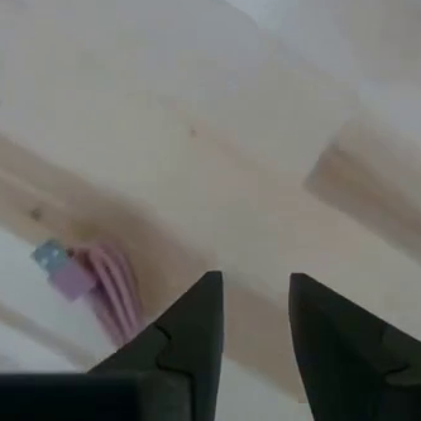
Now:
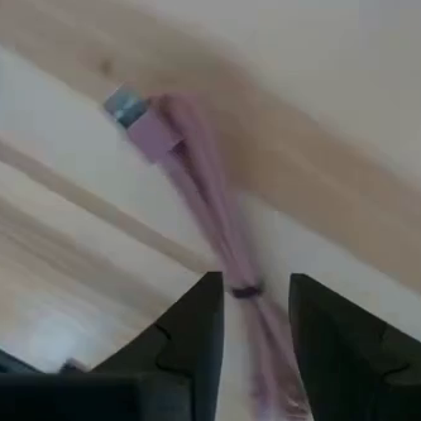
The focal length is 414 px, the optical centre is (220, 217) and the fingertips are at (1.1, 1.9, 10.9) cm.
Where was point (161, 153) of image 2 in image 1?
[82, 292]
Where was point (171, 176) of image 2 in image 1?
[92, 309]
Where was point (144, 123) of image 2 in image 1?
[67, 270]
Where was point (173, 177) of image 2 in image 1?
[95, 310]
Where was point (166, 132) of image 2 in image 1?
[87, 276]
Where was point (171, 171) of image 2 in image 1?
[92, 306]
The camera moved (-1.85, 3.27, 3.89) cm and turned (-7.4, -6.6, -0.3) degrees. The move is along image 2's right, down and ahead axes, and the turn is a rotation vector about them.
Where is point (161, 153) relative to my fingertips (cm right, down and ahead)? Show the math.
Match in image 1: (82, 292)
Lens distortion: small
Without the rotation = (82, 292) rotated by (7.4, 6.6, 0.3) degrees = (135, 236)
Shift in y = 236 - 153 = 83 px
Pixels from centre = 236 - 217 = 19 px
Depth = (focal length * move down - pixels from centre * move ahead) / shift = (414 * 3.27 - 19 * 3.89) / 83 = (1353.78 - 73.91) / 83 = 1279.87 / 83 = 15.4 cm
Right of the camera = (x - centre x) * depth / focal length = (161 - 220) * 15.4 / 414 = -2.2 cm
Down from the camera = (y - centre y) * depth / focal length = (153 - 217) * 15.4 / 414 = -2.4 cm
From the fingertips = (right, down, depth) - fingertips = (-2.2, -2.4, 15.4) - (1.1, 1.9, 10.9) = (-3.3, -4.3, 4.5) cm
If I closed now, would that point be between the fingertips? no
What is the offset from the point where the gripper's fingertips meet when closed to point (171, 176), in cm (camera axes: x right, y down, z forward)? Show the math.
Match in image 1: (92, 309)
Lens distortion: small
Without the rotation = (92, 309) rotated by (7.4, 6.6, 0.3) degrees = (144, 252)
Shift in y = 252 - 176 = 76 px
Pixels from centre = 252 - 217 = 35 px
Depth = (focal length * move down - pixels from centre * move ahead) / shift = (414 * 3.27 - 35 * 3.89) / 76 = (1353.78 - 136.15) / 76 = 1217.63 / 76 = 16.0 cm
Right of the camera = (x - centre x) * depth / focal length = (171 - 220) * 16.0 / 414 = -1.9 cm
Down from the camera = (y - centre y) * depth / focal length = (176 - 217) * 16.0 / 414 = -1.6 cm
From the fingertips = (right, down, depth) - fingertips = (-1.9, -1.6, 16.0) - (1.1, 1.9, 10.9) = (-3.0, -3.5, 5.1) cm
If I closed now, would that point be between the fingertips? no
